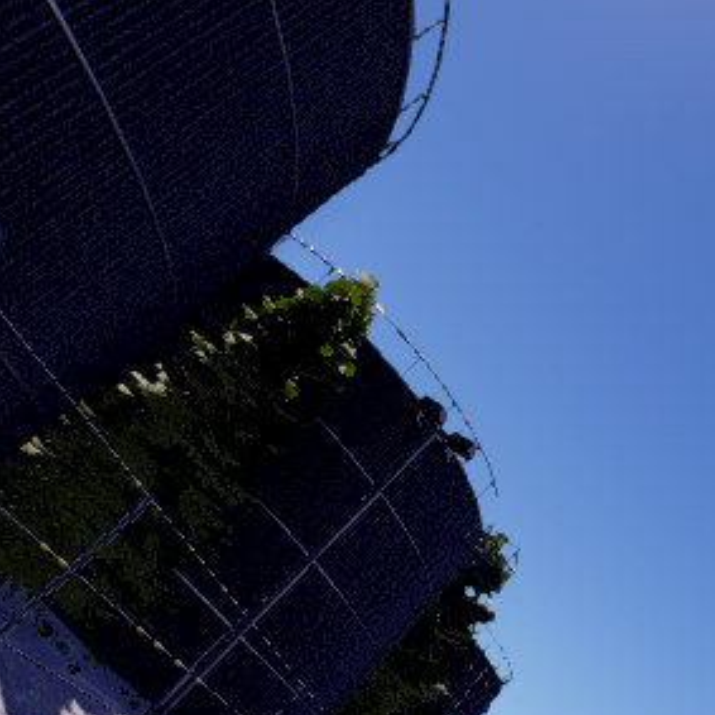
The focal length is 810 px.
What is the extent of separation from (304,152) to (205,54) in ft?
11.2

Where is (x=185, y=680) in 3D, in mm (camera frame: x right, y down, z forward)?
(-3525, 6865, 16959)

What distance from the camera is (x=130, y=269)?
1385cm

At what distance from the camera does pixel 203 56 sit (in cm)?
1254

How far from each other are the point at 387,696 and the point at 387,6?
31.7 meters

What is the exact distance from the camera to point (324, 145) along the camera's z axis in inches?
634

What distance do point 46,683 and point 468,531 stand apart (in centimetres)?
1941

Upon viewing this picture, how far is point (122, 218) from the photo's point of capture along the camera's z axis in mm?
13020

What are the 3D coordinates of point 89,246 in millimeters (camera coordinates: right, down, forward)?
(-3924, -1594, 12849)

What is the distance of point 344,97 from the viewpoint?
15.5m

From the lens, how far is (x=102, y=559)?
1745 centimetres

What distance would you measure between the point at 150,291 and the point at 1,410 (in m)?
3.13

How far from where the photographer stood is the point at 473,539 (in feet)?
103

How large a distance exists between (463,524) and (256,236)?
1649cm

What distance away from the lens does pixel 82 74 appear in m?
11.4

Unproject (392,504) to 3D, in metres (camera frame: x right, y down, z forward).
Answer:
(1.31, 5.00, 26.75)

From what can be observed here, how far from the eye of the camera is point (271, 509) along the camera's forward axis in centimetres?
2481

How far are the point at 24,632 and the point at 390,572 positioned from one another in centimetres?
1398
